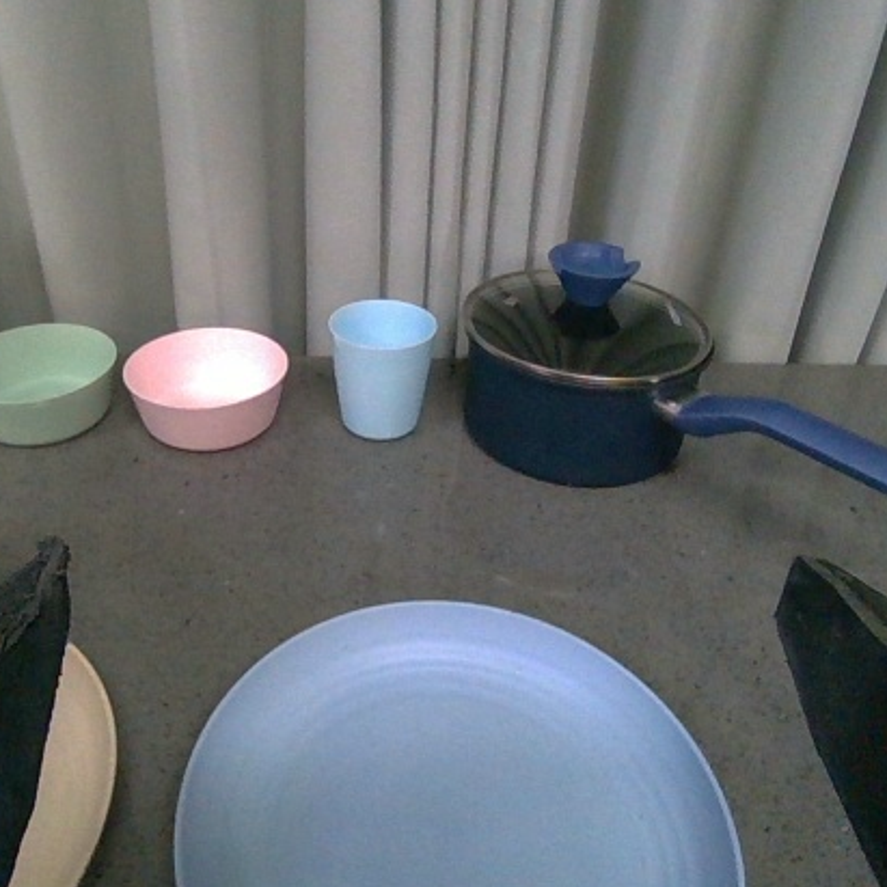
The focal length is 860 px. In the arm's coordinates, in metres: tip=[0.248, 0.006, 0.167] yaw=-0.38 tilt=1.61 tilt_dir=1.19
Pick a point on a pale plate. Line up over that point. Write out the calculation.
Pale plate: pixel (421, 745)
Spot straight below the gripper: below the image
Gap right in the image: about 0.018 m
Gap up in the image: about 0.194 m
Image right, in the arm's axes = (cos(yaw), sin(yaw)) = (cos(-0.38), sin(-0.38)) = (0.929, -0.371)
Image up, in the arm's axes = (-sin(yaw), cos(yaw)) = (0.371, 0.929)
Move = gap right * image right + gap up * image up = 0.018 * (0.929, -0.371) + 0.194 * (0.371, 0.929) = (0.089, 0.174) m
New position = tip + move = (0.248, 0.006) + (0.089, 0.174) = (0.337, 0.180) m
Distance to move = sqrt(0.089^2 + 0.174^2) = 0.195 m
Already lined up (within 0.02 m)? 0.195 >= 0.02, so no
